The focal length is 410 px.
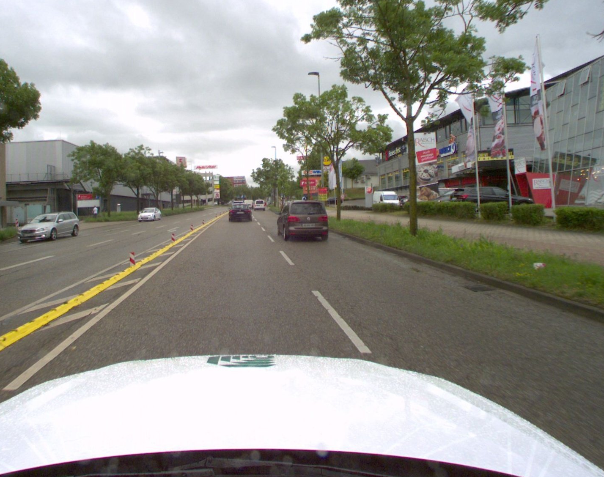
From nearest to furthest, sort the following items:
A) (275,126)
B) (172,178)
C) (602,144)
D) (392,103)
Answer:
(392,103)
(275,126)
(602,144)
(172,178)

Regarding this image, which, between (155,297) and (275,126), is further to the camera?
(275,126)

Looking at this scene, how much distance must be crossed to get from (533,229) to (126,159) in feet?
126

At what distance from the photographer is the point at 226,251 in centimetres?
1289

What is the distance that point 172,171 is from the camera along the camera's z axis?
194 ft

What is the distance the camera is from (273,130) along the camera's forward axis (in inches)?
928

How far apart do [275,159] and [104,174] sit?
25.0 meters

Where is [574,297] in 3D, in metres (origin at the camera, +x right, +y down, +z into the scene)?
(3.74, 0.78, 6.63)

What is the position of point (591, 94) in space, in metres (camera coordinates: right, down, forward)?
(20.58, -10.55, 32.97)

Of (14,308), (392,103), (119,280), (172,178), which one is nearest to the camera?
(14,308)

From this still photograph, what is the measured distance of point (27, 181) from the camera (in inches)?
2061

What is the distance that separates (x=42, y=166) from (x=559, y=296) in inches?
2442

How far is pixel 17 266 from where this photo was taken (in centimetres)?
1073

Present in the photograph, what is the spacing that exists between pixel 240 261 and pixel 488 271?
5.58 m

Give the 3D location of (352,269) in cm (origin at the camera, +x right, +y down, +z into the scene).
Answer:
(103, 67, 968)

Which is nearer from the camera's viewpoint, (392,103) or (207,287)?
(207,287)

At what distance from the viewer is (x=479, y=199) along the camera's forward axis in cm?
2523

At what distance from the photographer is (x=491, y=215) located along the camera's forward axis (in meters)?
20.4

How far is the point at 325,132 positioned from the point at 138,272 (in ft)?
49.7

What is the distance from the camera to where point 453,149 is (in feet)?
182

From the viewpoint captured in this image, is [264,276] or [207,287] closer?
[207,287]

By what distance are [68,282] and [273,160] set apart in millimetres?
54831

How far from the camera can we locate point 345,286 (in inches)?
305
